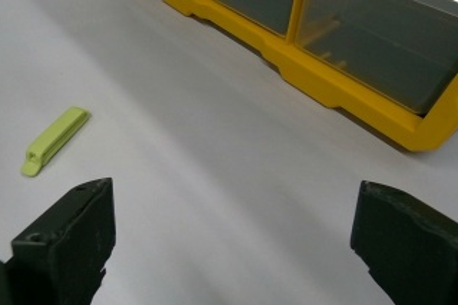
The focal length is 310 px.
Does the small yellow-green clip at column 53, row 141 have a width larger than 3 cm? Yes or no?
No.

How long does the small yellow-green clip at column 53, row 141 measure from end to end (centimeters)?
Estimated 6.3 cm.

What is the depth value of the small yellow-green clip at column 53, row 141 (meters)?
I'd say 0.223 m.

